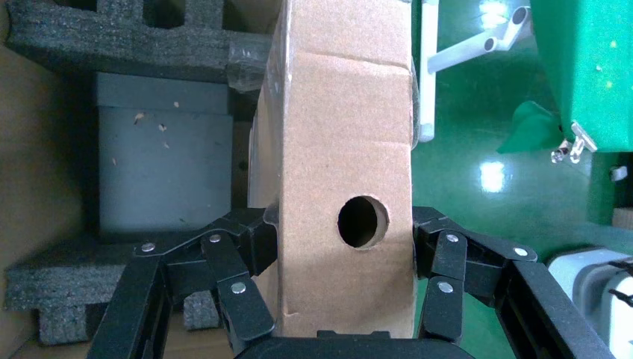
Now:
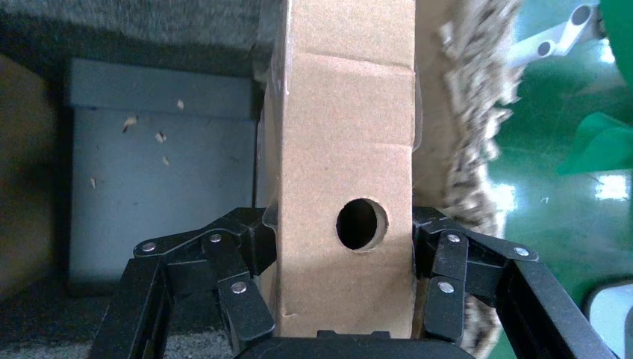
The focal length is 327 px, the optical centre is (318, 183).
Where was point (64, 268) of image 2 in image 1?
[95, 223]
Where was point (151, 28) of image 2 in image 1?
[155, 55]
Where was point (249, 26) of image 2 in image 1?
[222, 53]
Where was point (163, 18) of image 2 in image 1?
[163, 48]
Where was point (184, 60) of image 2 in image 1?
[178, 74]
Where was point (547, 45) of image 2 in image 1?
[491, 41]
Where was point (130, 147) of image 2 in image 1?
[140, 135]
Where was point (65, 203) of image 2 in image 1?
[94, 177]
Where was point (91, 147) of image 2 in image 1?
[112, 136]
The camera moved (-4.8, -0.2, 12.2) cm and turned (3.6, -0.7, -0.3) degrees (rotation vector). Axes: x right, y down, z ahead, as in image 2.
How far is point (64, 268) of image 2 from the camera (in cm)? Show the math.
Same point in image 1: (95, 223)
Lens distortion: small
With the camera's turn undone = (95, 223) rotated by (-3.6, 0.7, 0.3) degrees = (98, 242)
Disparity in x = 98 - 64 = 34 px
Pixels from centre = 98 - 318 = -220 px
Depth = (focal length * move right - pixels from centre * move ahead) / disparity = (327 * (-4.8) - (-220) * 12.2) / 34 = (-1569.6 - (-2684)) / 34 = 1114.4 / 34 = 32.8 cm
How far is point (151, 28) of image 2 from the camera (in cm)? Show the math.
Same point in image 1: (155, 55)
Lens distortion: small
With the camera's turn undone = (155, 55) rotated by (-3.6, 0.7, 0.3) degrees = (164, 78)
Disparity in y = 78 - 28 = 50 px
Pixels from centre = 78 - 183 = -105 px
Depth = (focal length * move down - pixels from centre * move ahead) / disparity = (327 * (-0.2) - (-105) * 12.2) / 50 = (-65.4 - (-1281)) / 50 = 1215.6 / 50 = 24.3 cm
